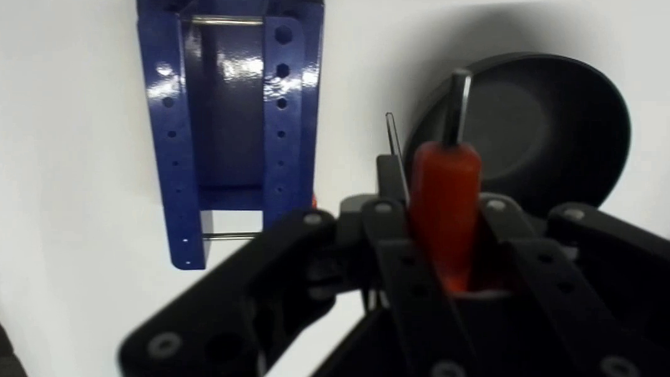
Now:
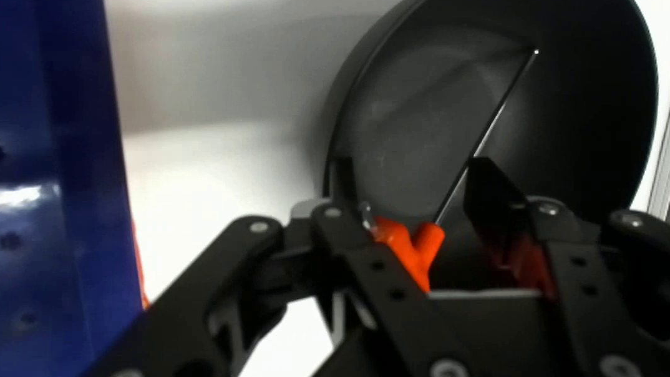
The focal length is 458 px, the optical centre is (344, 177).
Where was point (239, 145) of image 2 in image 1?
[377, 143]
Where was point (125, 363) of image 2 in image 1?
on the gripper
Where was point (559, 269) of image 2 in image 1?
on the gripper
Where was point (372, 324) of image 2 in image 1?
on the gripper
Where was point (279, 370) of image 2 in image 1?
hidden
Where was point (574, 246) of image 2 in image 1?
on the gripper
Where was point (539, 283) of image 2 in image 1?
on the gripper
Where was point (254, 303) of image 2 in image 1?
on the gripper
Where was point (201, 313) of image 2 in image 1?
on the gripper
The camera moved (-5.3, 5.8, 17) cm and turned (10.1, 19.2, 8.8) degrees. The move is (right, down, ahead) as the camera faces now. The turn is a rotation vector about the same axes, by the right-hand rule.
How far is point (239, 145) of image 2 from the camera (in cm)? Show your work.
Match in image 1: (377, 143)
Lens distortion: small
With the camera's turn undone = (377, 143) rotated by (-10.1, -19.2, -8.8) degrees = (221, 232)
Disparity in y = 232 - 145 = 87 px
Pixels from centre = 232 - 177 = 55 px
Depth = (focal length * move down - pixels from centre * move ahead) / disparity = (458 * 5.8 - 55 * 17) / 87 = (2656.4 - 935) / 87 = 1721.4 / 87 = 19.8 cm
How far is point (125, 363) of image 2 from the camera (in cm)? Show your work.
Match in image 1: it moves with the camera, so can't triangulate
Depth by eye ≈ 7.7 cm
